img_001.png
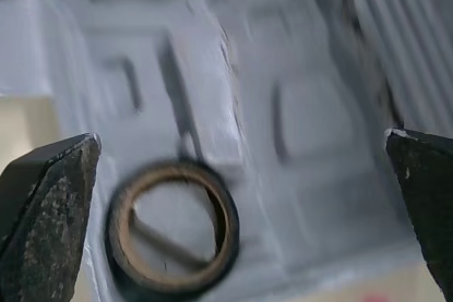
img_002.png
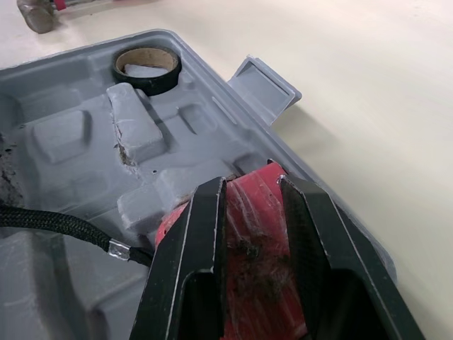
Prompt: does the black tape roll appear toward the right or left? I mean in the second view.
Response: Left.

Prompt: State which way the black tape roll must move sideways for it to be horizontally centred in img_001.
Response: Right.

